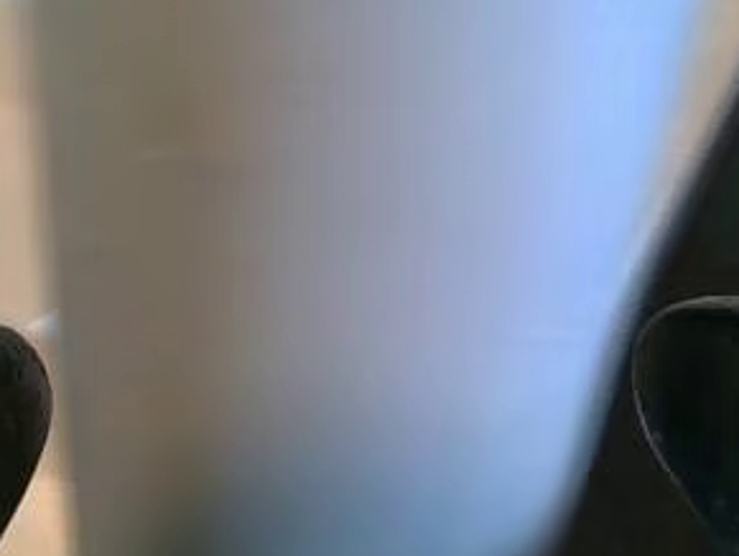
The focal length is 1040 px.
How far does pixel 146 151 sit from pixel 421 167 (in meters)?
0.016

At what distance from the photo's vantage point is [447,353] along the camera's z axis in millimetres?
66

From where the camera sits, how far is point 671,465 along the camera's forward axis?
10.1 cm

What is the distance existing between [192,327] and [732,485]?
0.051 meters

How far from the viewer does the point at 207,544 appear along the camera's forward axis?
7.6 centimetres

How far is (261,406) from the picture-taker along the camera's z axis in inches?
2.68

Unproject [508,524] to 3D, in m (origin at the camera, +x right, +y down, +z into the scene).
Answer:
(0.010, 0.018, 0.079)

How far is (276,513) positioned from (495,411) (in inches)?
0.65

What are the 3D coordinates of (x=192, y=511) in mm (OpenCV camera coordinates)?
(-13, 17, 76)

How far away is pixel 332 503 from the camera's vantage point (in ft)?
0.229

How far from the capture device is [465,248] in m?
0.063

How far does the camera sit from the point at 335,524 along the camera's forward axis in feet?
0.231

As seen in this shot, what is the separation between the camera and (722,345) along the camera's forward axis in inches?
3.32

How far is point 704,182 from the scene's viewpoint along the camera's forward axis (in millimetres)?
276

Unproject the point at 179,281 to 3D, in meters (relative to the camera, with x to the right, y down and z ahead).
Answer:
(-0.012, 0.000, 0.063)
